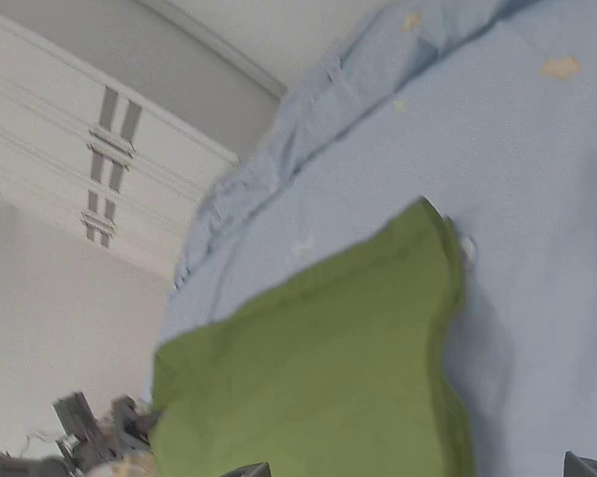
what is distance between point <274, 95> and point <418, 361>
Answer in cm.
Roughly 176.8 centimetres.
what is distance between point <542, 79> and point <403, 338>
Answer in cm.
Roughly 24.3 centimetres.
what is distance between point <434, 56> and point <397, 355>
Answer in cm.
Roughly 42.5 centimetres.
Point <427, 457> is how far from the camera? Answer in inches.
Roughly 3.9 inches.
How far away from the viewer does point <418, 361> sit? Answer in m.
Roughly 0.130 metres.
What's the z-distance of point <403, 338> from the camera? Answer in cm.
Roughly 15.3 centimetres.
